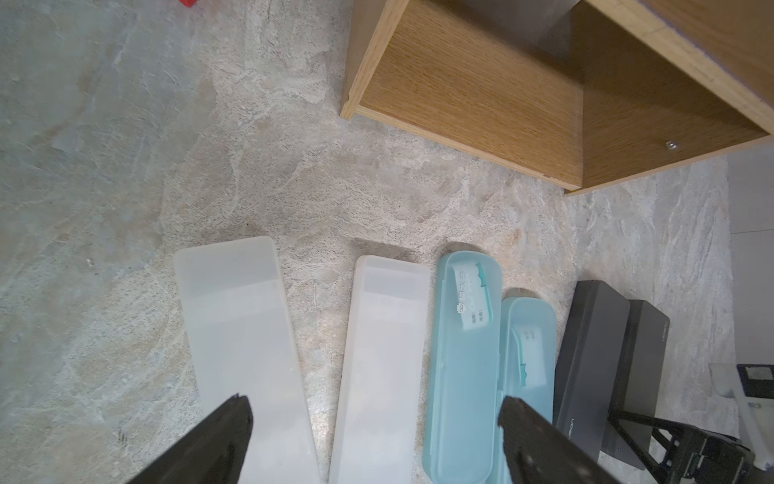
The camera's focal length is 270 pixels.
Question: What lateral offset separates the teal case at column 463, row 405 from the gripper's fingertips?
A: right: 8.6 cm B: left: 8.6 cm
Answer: A

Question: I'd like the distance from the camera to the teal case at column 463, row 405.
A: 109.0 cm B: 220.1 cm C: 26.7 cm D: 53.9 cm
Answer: C

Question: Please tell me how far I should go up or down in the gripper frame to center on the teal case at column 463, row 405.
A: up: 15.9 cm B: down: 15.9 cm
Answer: B

